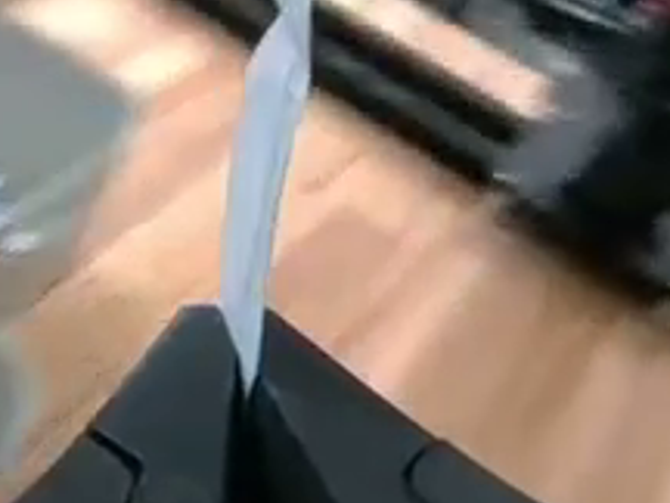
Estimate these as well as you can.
Seen from the camera, of the spot at (32, 138) and the spot at (355, 41) the further one is the spot at (355, 41).
Taking depth into account, the spot at (150, 417) and the spot at (649, 41) are 20.9 inches apart.
The z-distance from the camera to the spot at (662, 445) is 20.3 inches.
Between the spot at (156, 271) and the spot at (150, 417), the object deeper in the scene is the spot at (156, 271).
